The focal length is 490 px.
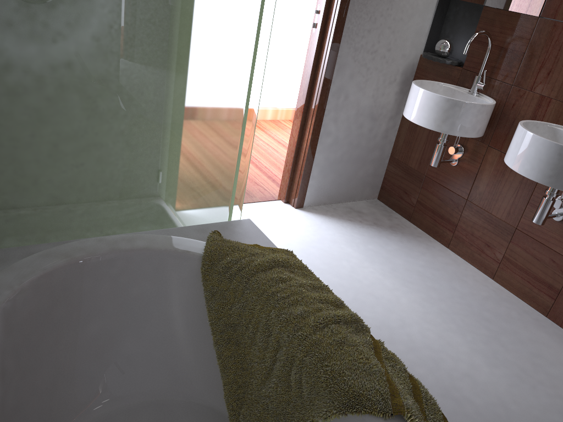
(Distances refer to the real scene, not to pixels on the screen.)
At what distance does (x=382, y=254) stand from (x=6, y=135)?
191 centimetres

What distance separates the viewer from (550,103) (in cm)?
224

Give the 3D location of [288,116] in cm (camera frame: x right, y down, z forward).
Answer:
(7, -87, 451)

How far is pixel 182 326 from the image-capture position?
148 cm

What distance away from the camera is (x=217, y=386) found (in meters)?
1.47

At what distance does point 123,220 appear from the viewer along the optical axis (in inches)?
59.4

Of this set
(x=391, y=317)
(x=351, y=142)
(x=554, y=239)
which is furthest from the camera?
(x=351, y=142)

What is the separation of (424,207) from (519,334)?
0.96 meters

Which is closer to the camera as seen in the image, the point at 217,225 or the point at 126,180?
the point at 126,180

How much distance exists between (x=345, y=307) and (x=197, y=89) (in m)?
0.76

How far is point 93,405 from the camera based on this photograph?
4.50ft

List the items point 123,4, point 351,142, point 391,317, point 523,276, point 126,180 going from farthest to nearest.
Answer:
1. point 351,142
2. point 523,276
3. point 391,317
4. point 126,180
5. point 123,4

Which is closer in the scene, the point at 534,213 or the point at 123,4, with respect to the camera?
the point at 123,4

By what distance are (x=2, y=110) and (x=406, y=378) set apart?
116cm

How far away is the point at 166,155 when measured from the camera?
1.48 metres

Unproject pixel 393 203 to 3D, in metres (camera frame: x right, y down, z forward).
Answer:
(0.72, -0.05, 3.15)

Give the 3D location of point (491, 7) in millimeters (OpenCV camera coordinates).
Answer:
(1052, -1019, 2445)

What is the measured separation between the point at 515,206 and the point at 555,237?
24 centimetres

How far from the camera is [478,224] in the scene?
8.62ft

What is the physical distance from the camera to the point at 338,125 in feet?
9.12

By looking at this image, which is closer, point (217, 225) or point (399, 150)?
point (217, 225)

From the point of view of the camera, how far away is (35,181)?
4.31 ft

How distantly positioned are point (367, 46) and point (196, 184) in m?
1.50
